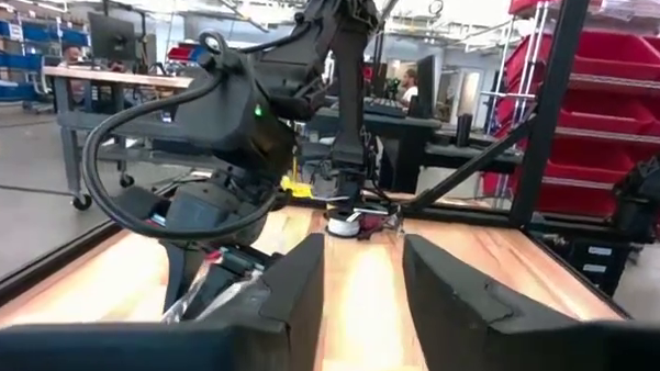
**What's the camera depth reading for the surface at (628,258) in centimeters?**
approx. 77.4 cm

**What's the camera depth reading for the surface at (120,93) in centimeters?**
approx. 256.7 cm

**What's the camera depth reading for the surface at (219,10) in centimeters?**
approx. 418.7 cm

